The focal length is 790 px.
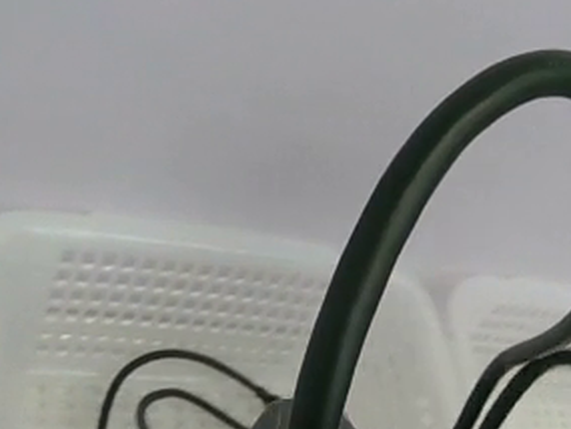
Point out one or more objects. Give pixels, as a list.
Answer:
- black cable (357,281)

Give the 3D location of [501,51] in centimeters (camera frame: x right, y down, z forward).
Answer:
(9.2, -6.8, 34.3)

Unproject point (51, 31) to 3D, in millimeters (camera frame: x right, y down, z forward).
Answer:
(-86, -66, 304)

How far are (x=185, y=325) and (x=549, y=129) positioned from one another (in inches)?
8.83

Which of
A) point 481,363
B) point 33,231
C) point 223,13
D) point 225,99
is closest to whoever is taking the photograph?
point 223,13

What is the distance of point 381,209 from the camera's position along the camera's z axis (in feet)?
0.35

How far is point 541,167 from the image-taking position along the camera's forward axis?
41.5 cm

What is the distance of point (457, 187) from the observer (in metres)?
0.42

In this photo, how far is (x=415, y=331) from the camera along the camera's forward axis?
45.3 cm

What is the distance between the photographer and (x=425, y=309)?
0.46 metres

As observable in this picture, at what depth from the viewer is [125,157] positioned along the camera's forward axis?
14.41 inches

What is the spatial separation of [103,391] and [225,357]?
7.8 centimetres

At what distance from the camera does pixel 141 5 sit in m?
0.30

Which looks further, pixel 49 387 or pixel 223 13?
pixel 49 387

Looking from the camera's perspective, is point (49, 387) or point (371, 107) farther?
point (49, 387)

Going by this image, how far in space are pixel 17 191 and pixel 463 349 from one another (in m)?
0.26

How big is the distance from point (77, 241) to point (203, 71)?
114 mm

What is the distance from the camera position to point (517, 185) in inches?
16.75
